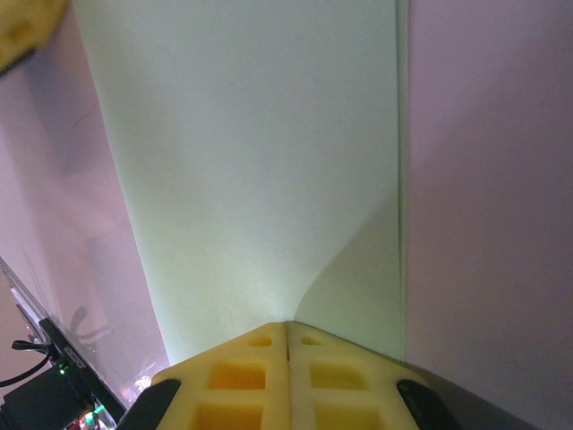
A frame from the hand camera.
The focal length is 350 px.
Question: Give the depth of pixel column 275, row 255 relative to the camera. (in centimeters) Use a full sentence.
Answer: The camera is separated from pixel column 275, row 255 by 8.5 cm.

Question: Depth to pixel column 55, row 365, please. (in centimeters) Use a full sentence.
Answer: The camera sees pixel column 55, row 365 at a depth of 37.9 cm.

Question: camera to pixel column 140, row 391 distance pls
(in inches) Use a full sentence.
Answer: The distance between the lens and pixel column 140, row 391 is 9.4 in.

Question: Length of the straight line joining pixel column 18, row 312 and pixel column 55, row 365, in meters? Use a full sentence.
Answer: The distance separating pixel column 18, row 312 and pixel column 55, row 365 is roughly 0.306 m.

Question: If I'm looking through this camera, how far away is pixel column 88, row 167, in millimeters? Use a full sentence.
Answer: Pixel column 88, row 167 sits 146 mm from the camera.

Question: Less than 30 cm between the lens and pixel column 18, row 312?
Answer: no

